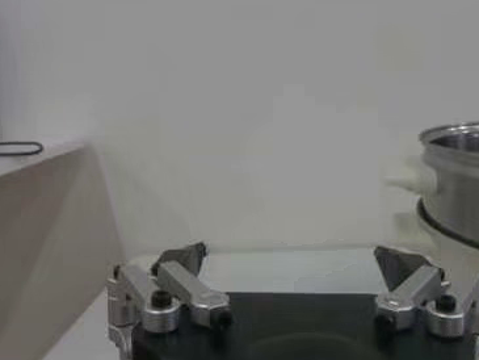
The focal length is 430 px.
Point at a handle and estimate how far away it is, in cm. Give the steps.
Location: (411, 176)
Edge pixels: (387, 175), (436, 175)
Size in the image = 436 - 387 = 49 px
True size ≈ 4.2 cm
Depth = focal length × true size / size in the image = 430 × 4.2 / 49 = 36.9 cm
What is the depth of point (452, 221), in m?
0.351
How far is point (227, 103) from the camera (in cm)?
68.5
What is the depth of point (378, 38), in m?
0.656
